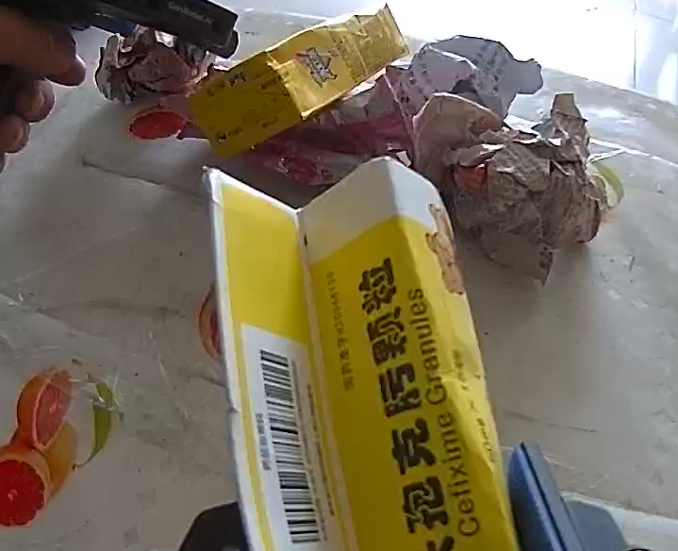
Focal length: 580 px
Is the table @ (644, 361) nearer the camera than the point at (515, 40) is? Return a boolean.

True

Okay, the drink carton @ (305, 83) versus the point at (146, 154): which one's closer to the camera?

The drink carton @ (305, 83).

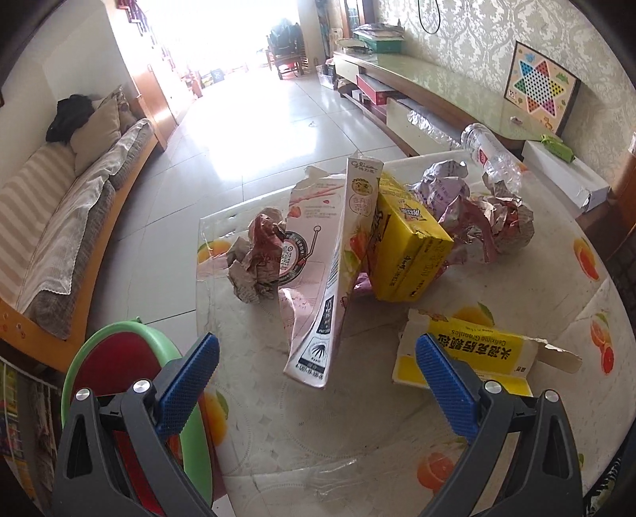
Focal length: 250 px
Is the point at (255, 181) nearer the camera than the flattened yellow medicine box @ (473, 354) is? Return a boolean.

False

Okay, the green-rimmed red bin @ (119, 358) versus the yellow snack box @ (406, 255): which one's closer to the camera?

The yellow snack box.

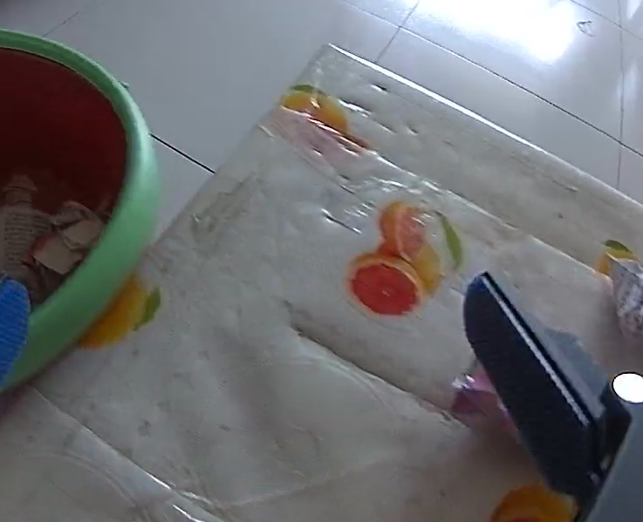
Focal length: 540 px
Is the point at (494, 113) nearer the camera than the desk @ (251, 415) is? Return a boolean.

False

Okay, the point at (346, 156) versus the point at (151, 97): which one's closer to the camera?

The point at (346, 156).

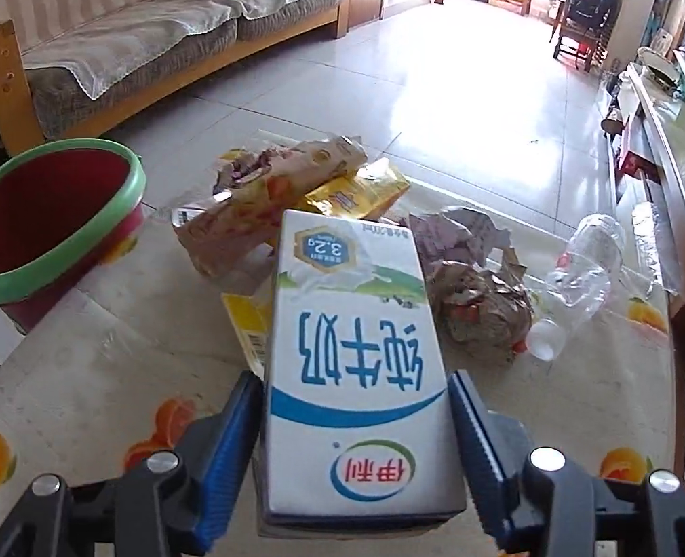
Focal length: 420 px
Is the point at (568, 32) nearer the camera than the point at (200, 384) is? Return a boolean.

False

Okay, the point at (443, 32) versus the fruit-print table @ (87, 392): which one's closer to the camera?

The fruit-print table @ (87, 392).

